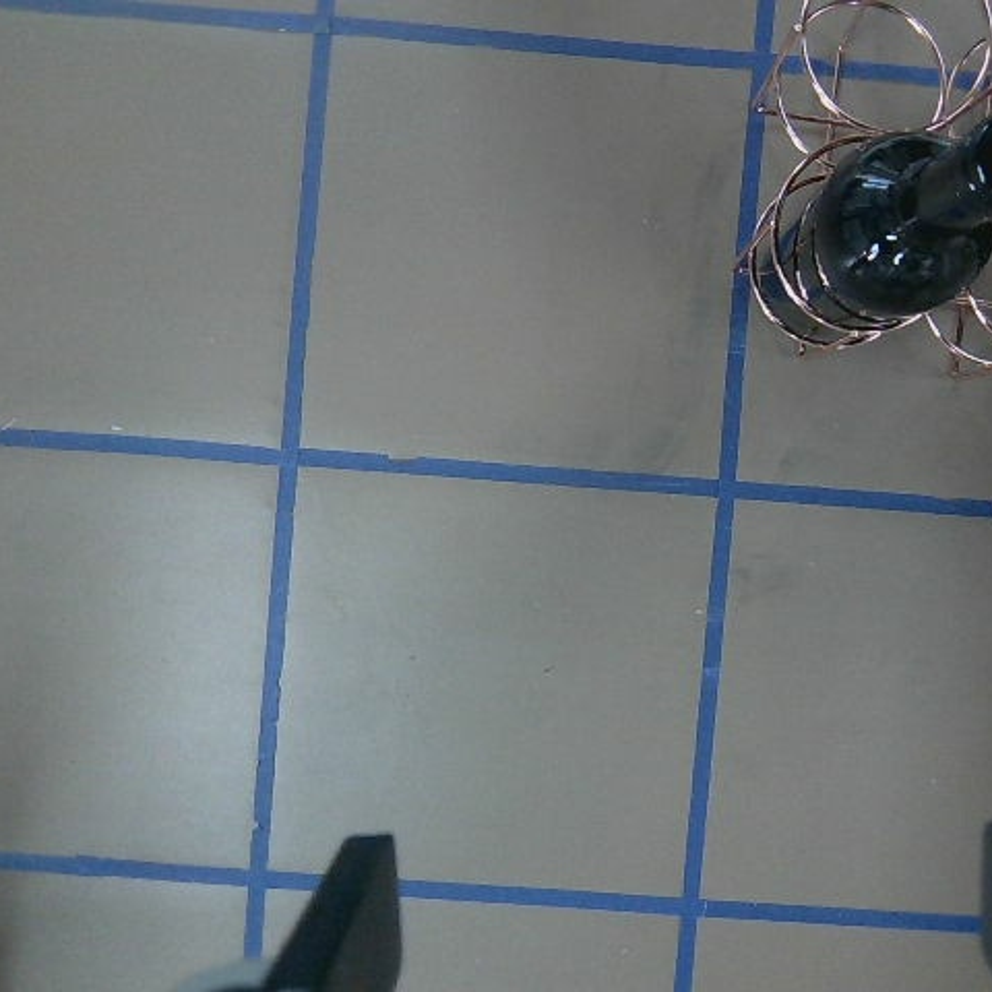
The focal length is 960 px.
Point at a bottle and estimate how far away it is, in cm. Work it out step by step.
Pixel: (893, 236)
Endpoints: (856, 156), (986, 261)
Span in pixels = √((986 - 856)² + (261 - 156)²) = 167 px
Physical span ≈ 6.4 cm
Depth = focal length · physical span / span in pixels = 960 · 6.4 / 167 = 36.8 cm
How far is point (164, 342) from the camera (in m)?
0.525
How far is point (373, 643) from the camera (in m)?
0.533
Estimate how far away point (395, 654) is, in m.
0.533
